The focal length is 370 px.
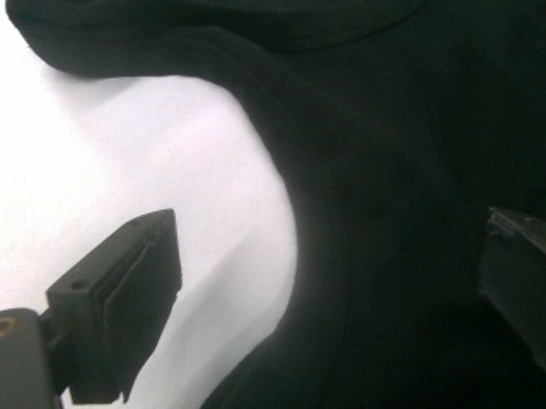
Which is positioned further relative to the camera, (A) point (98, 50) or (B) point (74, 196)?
(A) point (98, 50)

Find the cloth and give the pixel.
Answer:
(442, 128)

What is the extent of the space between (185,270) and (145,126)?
0.208ft

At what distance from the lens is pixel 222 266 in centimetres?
11.4

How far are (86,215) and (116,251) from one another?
0.205 ft

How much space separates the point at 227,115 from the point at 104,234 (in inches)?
2.45

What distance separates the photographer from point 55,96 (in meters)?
0.161

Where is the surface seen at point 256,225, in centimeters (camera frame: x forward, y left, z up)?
(12.0, 0.5, -0.7)

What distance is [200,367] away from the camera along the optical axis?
0.101m

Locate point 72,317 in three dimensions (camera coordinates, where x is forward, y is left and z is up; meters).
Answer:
(0.063, 0.033, -0.019)

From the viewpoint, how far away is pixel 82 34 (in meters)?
0.160

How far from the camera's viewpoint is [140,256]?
0.078 meters

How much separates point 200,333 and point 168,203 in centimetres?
4.6

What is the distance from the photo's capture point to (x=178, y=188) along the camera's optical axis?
5.13 inches

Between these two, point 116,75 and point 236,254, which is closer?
point 236,254

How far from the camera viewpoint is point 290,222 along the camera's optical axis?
0.396ft

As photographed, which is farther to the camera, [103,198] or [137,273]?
[103,198]

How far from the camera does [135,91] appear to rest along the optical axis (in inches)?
6.18
